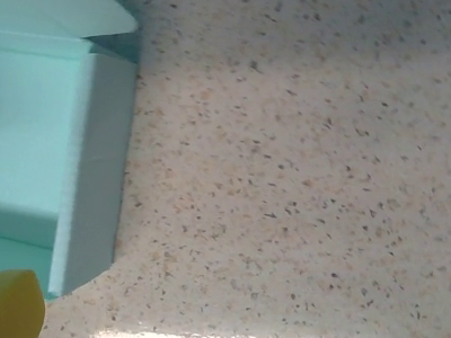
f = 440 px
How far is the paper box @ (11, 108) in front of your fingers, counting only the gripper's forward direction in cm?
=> around 14.0 cm
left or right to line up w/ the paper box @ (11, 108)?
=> left
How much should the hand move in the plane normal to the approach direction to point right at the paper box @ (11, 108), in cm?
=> left 12.8 cm, then down 2.0 cm
